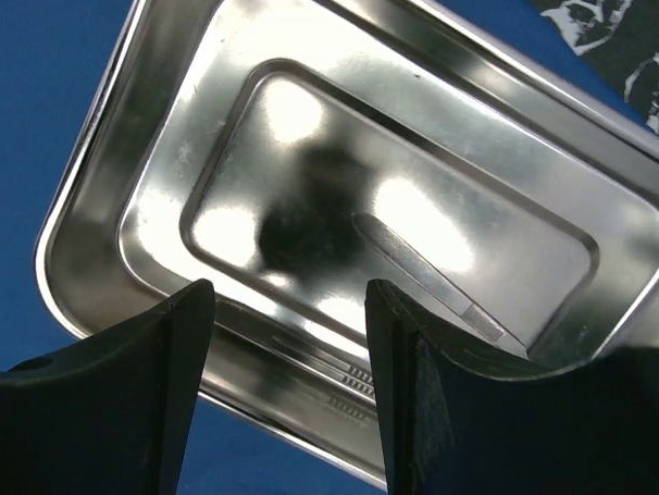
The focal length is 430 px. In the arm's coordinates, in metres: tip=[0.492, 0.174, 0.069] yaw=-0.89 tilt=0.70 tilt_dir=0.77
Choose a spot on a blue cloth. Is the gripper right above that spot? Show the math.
Blue cloth: at (41, 32)
Spot straight below the gripper: (297, 256)
Error right in the image ≈ -0.106 m
Error up in the image ≈ 0.093 m
Image right, in the arm's axes = (cos(yaw), sin(yaw)) = (cos(-0.89), sin(-0.89)) = (0.629, -0.777)
Image up, in the arm's axes = (-sin(yaw), cos(yaw)) = (0.777, 0.629)
Move = error right * image right + error up * image up = -0.106 * (0.629, -0.777) + 0.093 * (0.777, 0.629) = (0.006, 0.141) m
Target = tip + move = (0.492, 0.174) + (0.006, 0.141) = (0.498, 0.315) m
Length of the move = sqrt(0.006^2 + 0.141^2) = 0.141 m
Lined up (within 0.02 m)? 0.141 >= 0.02, so no
